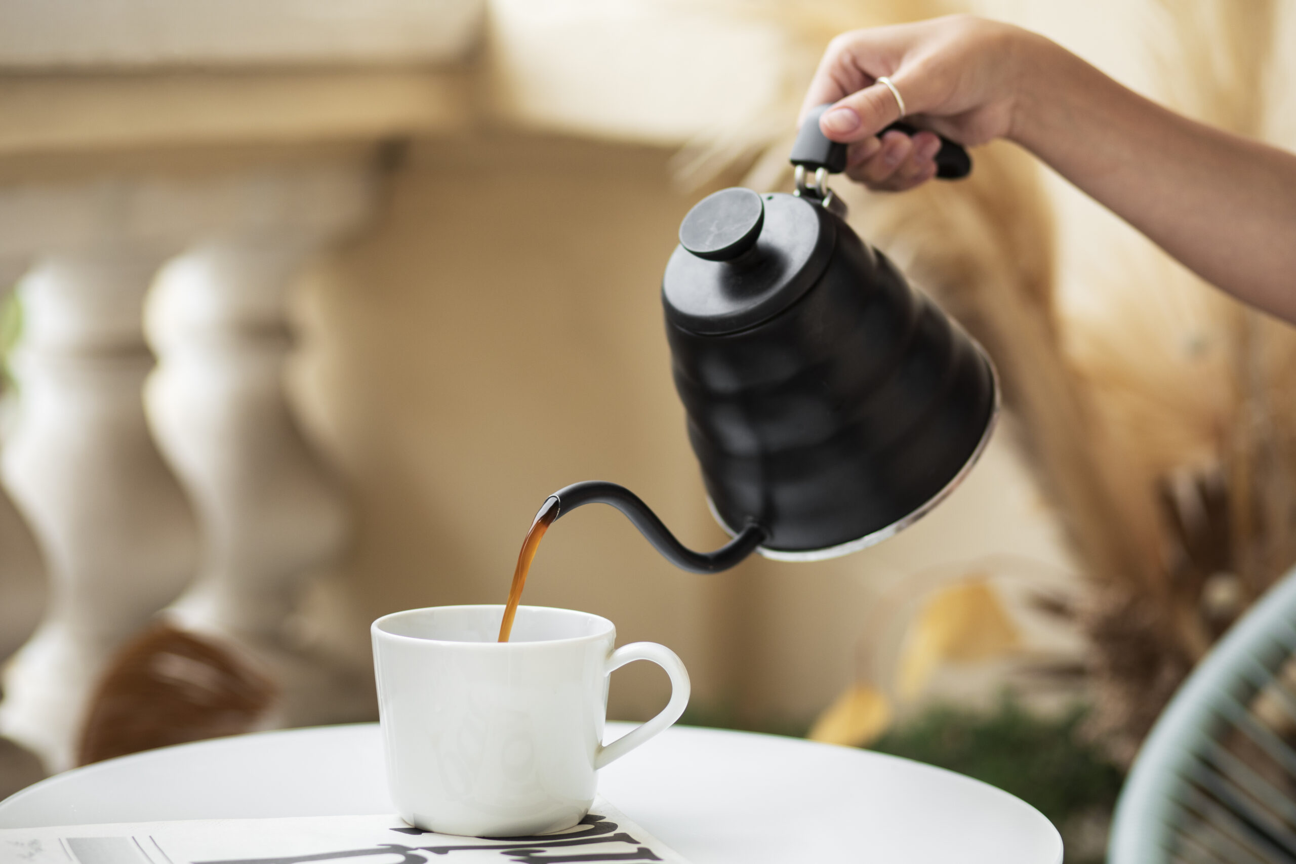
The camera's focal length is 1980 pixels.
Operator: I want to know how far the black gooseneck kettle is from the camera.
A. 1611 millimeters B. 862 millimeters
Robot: B
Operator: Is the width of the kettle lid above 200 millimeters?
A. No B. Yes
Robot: A
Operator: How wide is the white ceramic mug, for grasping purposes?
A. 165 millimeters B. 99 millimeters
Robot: B
